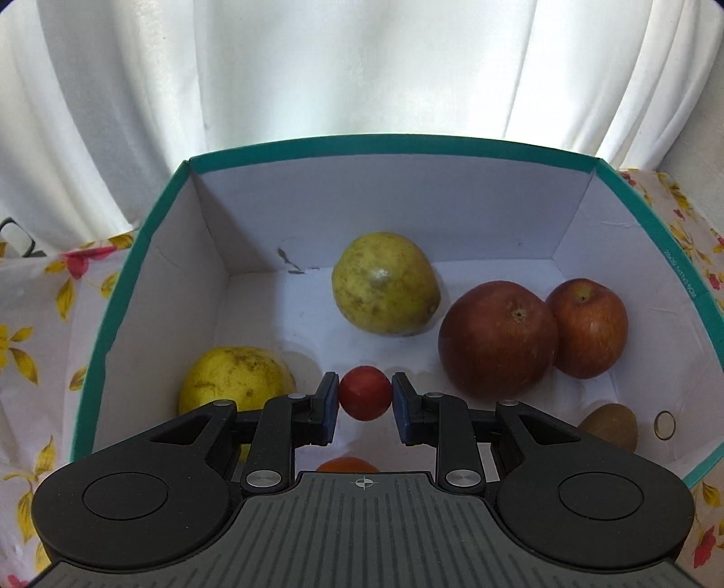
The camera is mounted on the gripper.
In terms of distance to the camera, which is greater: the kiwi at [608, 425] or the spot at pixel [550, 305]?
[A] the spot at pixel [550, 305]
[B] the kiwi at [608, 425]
[A] the spot at pixel [550, 305]
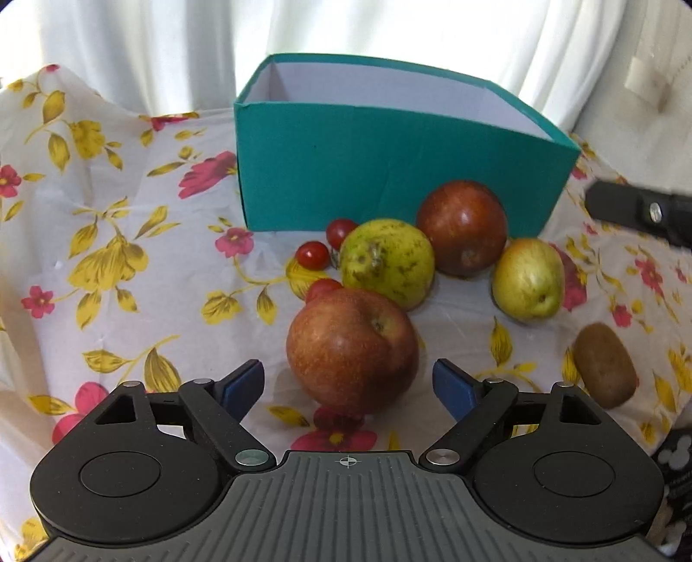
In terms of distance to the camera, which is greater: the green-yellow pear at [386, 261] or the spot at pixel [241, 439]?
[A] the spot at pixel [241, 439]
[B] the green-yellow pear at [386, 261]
[B] the green-yellow pear at [386, 261]
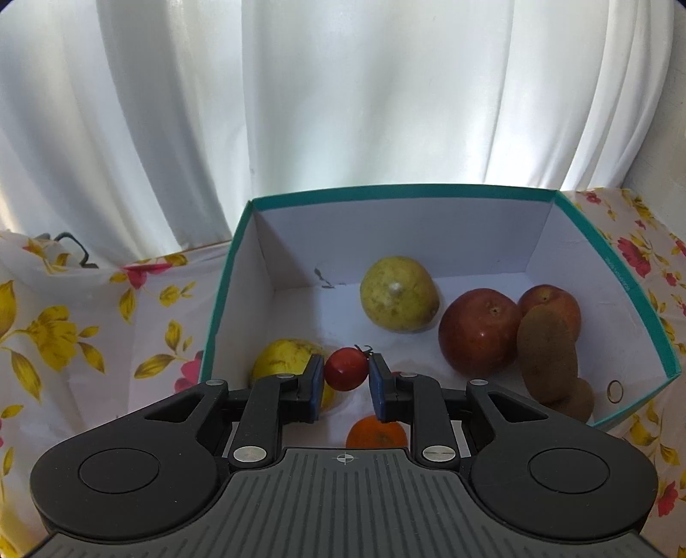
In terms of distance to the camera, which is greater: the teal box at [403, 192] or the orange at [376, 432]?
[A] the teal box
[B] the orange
[A] the teal box
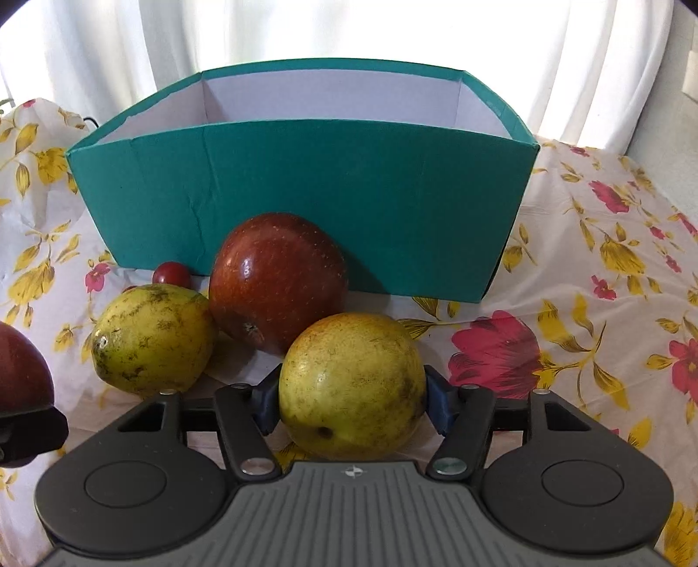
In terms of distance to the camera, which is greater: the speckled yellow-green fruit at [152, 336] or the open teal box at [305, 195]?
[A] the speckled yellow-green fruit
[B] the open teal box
[B] the open teal box
